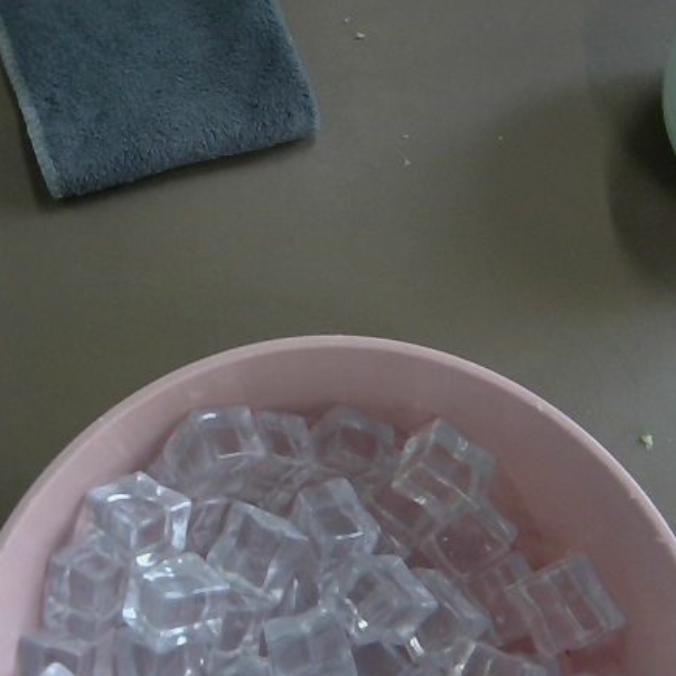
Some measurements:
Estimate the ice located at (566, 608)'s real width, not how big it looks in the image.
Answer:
27 mm
